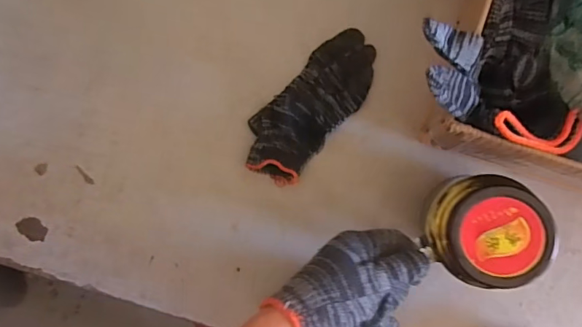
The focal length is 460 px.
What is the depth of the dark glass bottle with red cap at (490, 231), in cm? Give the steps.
Edges: (423, 230), (556, 230)
Physical size ≈ 10.3 cm
Apparent size = 556 - 423 = 133 px
Distance = focal length * physical size / apparent size = 460 * 10.3 / 133 = 35.6 cm
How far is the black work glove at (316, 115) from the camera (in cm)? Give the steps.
Edges: (364, 35), (248, 169)
Physical size ≈ 18.3 cm
Apparent size = sqrt((364 - 248)^2 + (169 - 35)^2) = 177 px
Distance = focal length * physical size / apparent size = 460 * 18.3 / 177 = 47.6 cm
